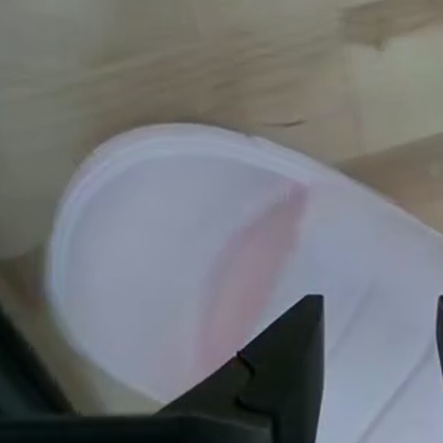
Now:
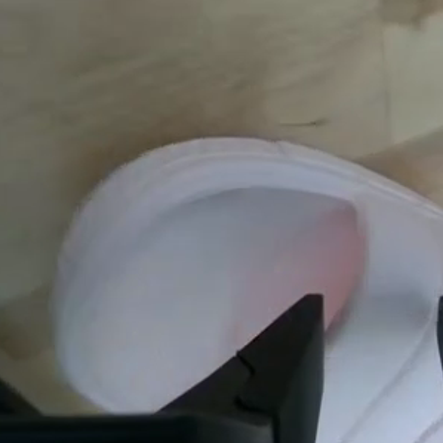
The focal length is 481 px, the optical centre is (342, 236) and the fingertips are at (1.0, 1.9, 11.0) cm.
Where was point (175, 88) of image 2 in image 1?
[166, 83]
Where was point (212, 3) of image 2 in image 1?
[201, 15]
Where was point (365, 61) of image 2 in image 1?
[332, 74]
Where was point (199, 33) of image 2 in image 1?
[188, 39]
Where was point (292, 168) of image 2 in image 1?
[259, 152]
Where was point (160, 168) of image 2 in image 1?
[144, 142]
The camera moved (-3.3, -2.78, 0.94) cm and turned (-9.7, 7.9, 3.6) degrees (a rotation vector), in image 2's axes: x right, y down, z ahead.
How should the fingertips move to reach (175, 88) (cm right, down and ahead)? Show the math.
Same point in image 1: (166, 83)
Lens distortion: small
With the camera's turn undone = (166, 83) rotated by (9.7, -7.9, -3.6) degrees = (56, -11)
Shift in x = 56 - 175 = -119 px
Pixels from centre = 56 - 342 = -286 px
Depth = (focal length * move right - pixels from centre * move ahead) / shift = (481 * (-3.3) - (-286) * 0.94) / (-119) = (-1587.3 - (-268.84)) / (-119) = -1318.46 / (-119) = 11.1 cm
Right of the camera = (x - centre x) * depth / focal length = (175 - 342) * 11.1 / 481 = -3.9 cm
Down from the camera = (y - centre y) * depth / focal length = (88 - 236) * 11.1 / 481 = -3.4 cm
From the fingertips = (right, down, depth) - fingertips = (-3.9, -3.4, 11.1) - (1.0, 1.9, 11.0) = (-4.9, -5.3, 0.1) cm
Would the fingertips close on that exact spot? no
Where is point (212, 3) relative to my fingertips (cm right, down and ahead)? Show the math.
Same point in image 1: (201, 15)
Lens distortion: small
With the camera's turn undone = (201, 15) rotated by (9.7, -7.9, -3.6) degrees = (87, -97)
Shift in x = 87 - 212 = -125 px
Pixels from centre = 87 - 342 = -255 px
Depth = (focal length * move right - pixels from centre * move ahead) / shift = (481 * (-3.3) - (-255) * 0.94) / (-125) = (-1587.3 - (-239.7)) / (-125) = -1347.6 / (-125) = 10.8 cm
Right of the camera = (x - centre x) * depth / focal length = (212 - 342) * 10.8 / 481 = -2.9 cm
Down from the camera = (y - centre y) * depth / focal length = (3 - 236) * 10.8 / 481 = -5.2 cm
From the fingertips = (right, down, depth) - fingertips = (-2.9, -5.2, 10.8) - (1.0, 1.9, 11.0) = (-3.9, -7.1, -0.2) cm
Would the fingertips close on that exact spot? no
